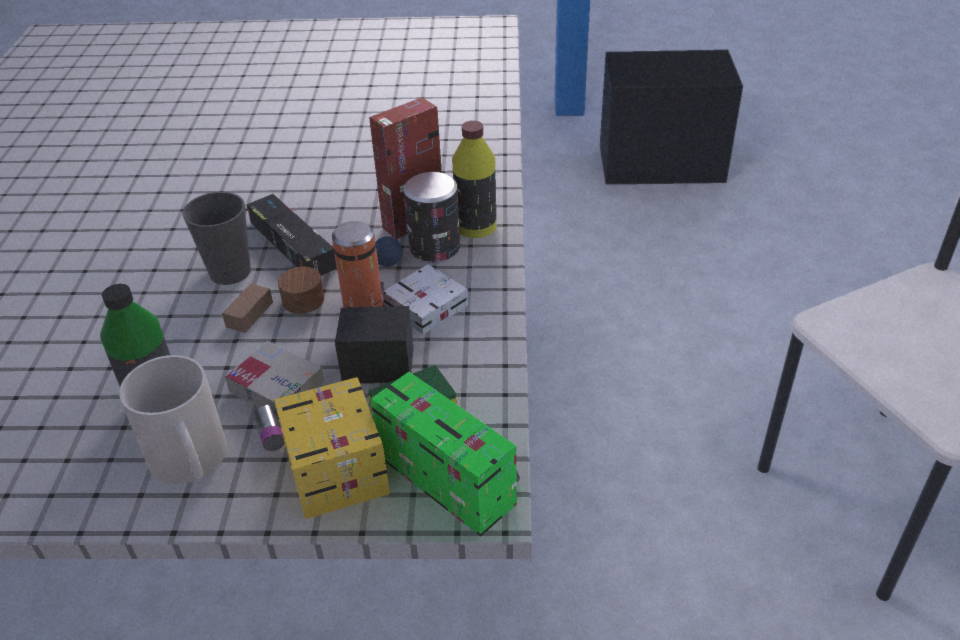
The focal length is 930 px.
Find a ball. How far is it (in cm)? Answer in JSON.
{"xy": [388, 251], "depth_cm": 129.3}
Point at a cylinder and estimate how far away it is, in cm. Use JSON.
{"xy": [301, 290], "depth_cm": 123.0}
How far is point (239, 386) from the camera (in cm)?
111.8
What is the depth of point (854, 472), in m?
2.166
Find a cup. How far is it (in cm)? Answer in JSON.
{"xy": [222, 238], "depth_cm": 124.0}
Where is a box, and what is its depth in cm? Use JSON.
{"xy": [403, 156], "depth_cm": 129.5}
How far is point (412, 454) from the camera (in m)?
0.988
